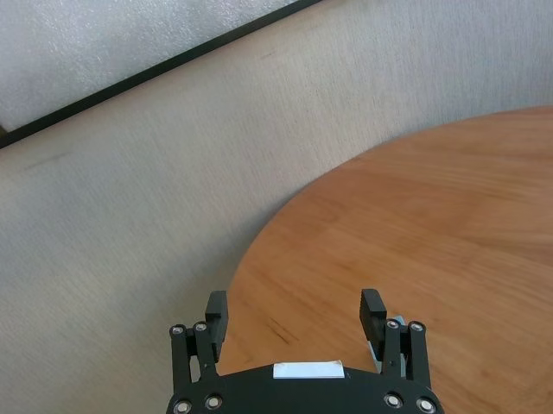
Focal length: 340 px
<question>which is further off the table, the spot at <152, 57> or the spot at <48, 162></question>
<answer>spot at <152, 57></answer>
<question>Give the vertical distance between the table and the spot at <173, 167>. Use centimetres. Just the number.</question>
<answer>12.6</answer>
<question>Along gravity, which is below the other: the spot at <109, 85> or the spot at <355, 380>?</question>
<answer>spot at <355, 380></answer>
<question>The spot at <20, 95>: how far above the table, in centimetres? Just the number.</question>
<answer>28.0</answer>
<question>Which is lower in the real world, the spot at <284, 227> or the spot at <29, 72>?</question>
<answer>spot at <284, 227></answer>
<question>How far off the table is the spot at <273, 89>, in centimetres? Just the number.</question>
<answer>15.9</answer>
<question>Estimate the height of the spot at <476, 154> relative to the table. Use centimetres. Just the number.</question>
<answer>0.0</answer>
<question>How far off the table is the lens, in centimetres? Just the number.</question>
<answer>25.7</answer>
